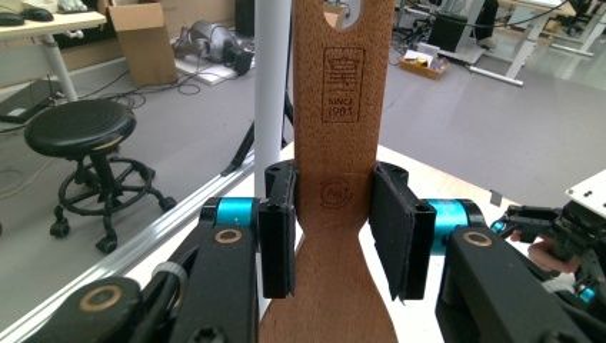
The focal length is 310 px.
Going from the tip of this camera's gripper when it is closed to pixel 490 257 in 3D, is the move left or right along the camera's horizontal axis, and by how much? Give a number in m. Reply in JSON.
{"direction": "right", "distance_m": 0.028}

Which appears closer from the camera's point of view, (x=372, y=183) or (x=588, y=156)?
(x=372, y=183)

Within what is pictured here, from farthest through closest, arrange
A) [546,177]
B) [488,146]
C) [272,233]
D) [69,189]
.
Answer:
[488,146] → [546,177] → [69,189] → [272,233]

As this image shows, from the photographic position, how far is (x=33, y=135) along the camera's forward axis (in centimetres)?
93.8

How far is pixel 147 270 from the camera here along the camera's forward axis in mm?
460

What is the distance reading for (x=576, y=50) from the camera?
428.2 centimetres

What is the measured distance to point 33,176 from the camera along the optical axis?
1.393 meters

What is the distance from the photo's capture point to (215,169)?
1577 mm

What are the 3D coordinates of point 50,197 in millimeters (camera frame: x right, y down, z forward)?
(-1077, 112, 1312)

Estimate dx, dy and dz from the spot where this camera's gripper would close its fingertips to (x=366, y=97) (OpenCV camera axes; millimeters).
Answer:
(7, -27, -32)

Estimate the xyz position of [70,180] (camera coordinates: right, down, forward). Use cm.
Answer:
(-91.9, 3.6, 121.7)

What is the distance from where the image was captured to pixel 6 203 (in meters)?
1.266

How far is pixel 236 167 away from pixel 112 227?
0.606 metres

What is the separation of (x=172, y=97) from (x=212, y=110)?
0.311 meters

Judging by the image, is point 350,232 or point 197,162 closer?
point 350,232

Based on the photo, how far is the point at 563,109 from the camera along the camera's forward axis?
8.795ft

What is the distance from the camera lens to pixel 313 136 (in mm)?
84

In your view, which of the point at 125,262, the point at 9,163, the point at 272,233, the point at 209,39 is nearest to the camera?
the point at 272,233

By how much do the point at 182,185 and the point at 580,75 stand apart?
4.381 m

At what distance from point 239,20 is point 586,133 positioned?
310.4 cm

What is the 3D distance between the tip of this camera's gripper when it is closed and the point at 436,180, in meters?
0.654

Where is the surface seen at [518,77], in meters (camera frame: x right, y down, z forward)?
(2.213, -0.966, 3.169)

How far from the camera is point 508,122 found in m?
2.367

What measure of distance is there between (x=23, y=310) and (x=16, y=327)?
2.19 inches

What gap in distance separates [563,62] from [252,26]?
149.66 inches

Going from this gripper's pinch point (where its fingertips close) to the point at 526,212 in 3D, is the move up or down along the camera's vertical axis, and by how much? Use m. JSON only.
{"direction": "down", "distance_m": 0.051}

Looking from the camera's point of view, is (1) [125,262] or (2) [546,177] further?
(2) [546,177]
